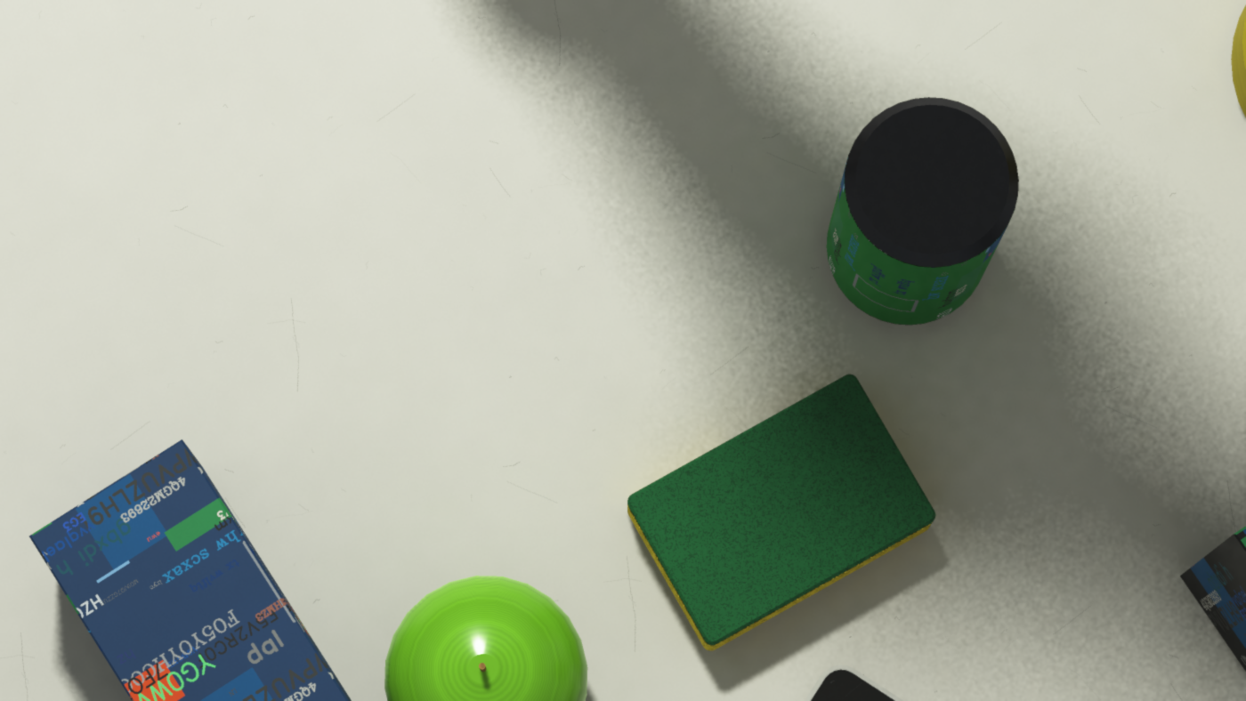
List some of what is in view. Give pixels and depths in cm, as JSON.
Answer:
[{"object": "can", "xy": [920, 210], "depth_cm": 133.3}]

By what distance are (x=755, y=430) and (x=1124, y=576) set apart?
0.16m

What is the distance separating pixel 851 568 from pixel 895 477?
4.1 centimetres

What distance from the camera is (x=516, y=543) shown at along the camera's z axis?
143.2 centimetres

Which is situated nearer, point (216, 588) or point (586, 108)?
point (216, 588)

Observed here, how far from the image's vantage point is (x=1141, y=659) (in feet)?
4.67

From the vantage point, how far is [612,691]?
1421 millimetres

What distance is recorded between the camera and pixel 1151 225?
4.780ft

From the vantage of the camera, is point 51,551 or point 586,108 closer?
point 51,551

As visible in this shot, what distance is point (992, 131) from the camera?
4.394ft

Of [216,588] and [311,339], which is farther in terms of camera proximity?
[311,339]

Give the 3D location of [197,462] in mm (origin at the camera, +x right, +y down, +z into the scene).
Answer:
(-165, 43, 1374)

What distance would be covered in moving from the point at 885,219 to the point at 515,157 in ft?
0.64

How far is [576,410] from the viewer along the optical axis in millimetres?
1442

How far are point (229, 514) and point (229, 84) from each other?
0.665 feet

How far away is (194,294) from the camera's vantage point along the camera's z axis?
1450mm

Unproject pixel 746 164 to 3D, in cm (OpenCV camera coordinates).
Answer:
(5.1, -7.7, 146.1)

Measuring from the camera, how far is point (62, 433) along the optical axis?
1439mm
